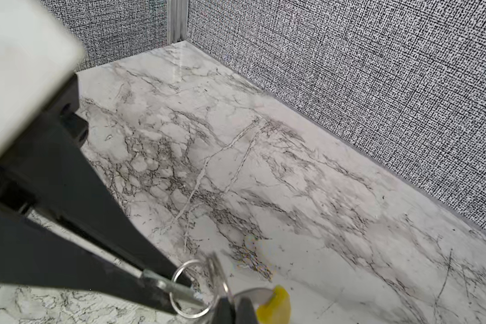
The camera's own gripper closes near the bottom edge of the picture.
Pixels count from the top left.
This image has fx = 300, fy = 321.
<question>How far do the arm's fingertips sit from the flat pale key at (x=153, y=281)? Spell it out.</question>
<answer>four centimetres</answer>
